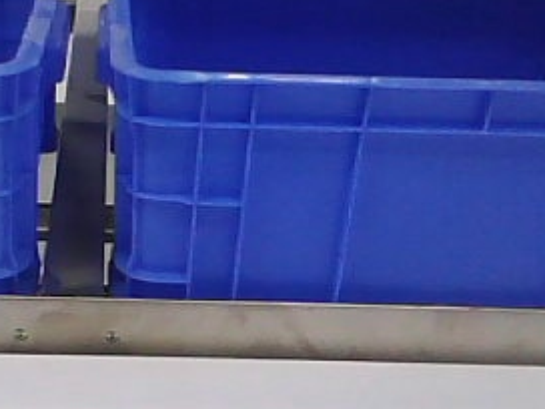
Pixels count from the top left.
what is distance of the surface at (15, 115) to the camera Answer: Around 54.5 cm.
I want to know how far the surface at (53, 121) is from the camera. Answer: Around 79.8 cm.
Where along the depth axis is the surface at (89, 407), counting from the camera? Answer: Around 53.7 cm.
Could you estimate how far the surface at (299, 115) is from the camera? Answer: Around 56.9 cm.
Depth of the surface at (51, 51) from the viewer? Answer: Around 60.3 cm.
